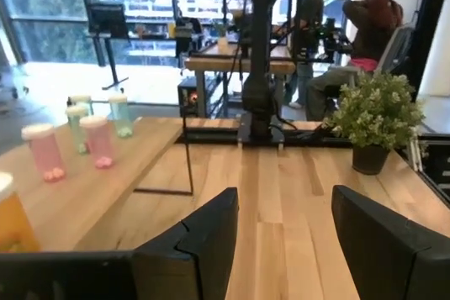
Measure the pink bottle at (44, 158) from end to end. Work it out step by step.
Real span ≈ 6.4 cm
Opposite edges: (36, 124), (50, 181)
Span in pixels = √((50 - 36)² + (181 - 124)²) = 59 px
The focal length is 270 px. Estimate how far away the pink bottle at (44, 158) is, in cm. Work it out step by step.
Depth = focal length × real span / span in pixels = 270 × 6.4 / 59 = 29.3 cm
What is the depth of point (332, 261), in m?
0.398
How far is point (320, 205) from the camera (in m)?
0.514
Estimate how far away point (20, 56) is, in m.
4.234
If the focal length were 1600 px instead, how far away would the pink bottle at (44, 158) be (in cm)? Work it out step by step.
Depth = focal length × real span / span in pixels = 1600 × 6.4 / 59 = 173.6 cm
